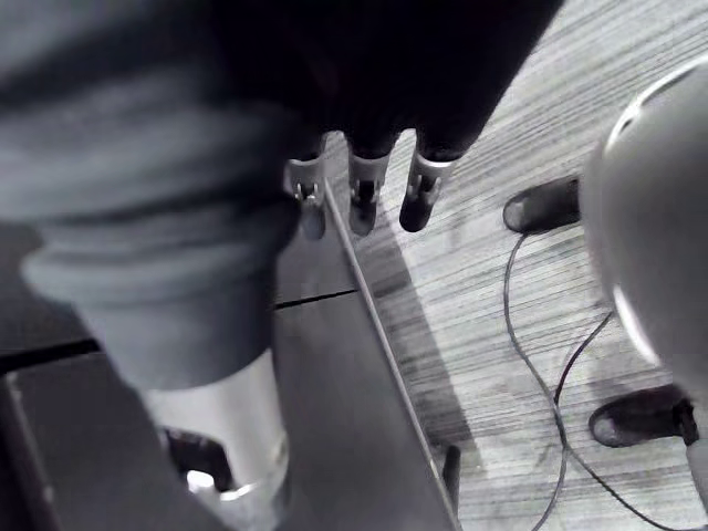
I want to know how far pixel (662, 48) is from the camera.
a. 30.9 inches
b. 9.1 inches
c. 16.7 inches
c.
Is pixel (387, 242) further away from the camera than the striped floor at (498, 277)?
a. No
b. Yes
b.
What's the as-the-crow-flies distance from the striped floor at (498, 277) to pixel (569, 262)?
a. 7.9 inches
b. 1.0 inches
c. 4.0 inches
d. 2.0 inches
c.
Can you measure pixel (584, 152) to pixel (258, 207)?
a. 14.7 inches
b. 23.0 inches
b.
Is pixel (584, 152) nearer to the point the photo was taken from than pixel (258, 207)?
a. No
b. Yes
a.
